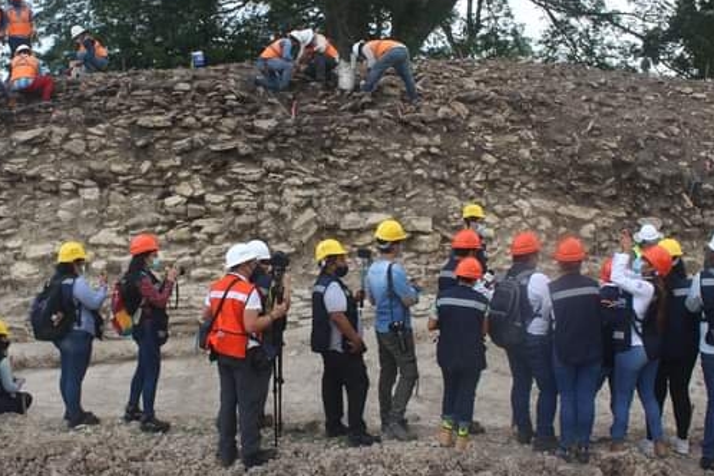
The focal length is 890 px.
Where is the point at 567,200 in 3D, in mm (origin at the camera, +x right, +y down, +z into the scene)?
(3030, -555, 13136)

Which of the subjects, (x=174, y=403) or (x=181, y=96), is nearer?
(x=174, y=403)

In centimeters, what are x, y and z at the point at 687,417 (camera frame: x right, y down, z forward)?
(255, 139, 714)

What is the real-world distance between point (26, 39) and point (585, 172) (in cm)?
905

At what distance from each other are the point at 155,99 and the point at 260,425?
299 inches

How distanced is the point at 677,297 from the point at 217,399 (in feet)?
14.5

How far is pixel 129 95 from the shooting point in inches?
538

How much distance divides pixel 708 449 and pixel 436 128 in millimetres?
7724

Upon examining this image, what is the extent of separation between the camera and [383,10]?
65.8ft

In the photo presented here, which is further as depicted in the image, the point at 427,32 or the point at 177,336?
the point at 427,32

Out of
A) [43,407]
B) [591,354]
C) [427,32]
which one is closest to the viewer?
[591,354]

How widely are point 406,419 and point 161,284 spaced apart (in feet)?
7.90

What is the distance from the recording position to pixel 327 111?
1360cm

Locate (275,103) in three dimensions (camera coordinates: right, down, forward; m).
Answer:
(-1.25, -2.07, 13.67)

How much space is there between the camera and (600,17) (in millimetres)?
21297

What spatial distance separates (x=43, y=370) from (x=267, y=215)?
12.2 feet

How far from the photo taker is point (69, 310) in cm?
718

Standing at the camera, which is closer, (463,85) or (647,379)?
(647,379)

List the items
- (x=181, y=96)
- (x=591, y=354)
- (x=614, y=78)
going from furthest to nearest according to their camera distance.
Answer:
(x=614, y=78)
(x=181, y=96)
(x=591, y=354)

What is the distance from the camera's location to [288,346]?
10373mm

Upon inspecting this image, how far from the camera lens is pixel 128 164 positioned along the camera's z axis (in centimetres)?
1271

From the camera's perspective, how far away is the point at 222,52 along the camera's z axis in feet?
66.2

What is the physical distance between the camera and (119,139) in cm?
1296
